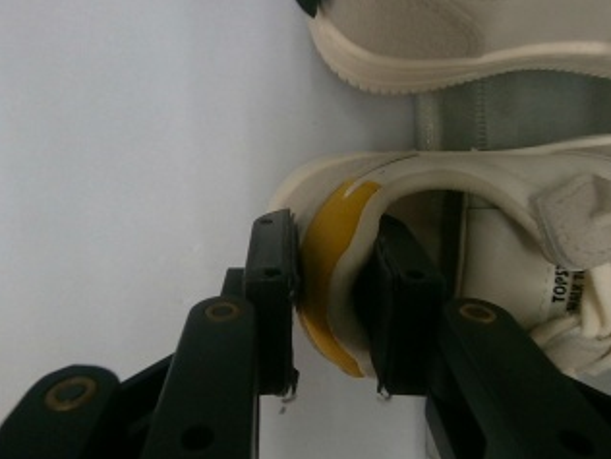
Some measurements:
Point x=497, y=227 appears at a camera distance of 0.105 m.
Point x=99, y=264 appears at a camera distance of 0.143 m.
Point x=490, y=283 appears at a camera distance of 0.111 m.
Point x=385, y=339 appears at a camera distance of 0.081 m.
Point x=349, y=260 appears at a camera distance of 0.092 m.
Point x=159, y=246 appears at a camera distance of 0.147 m.
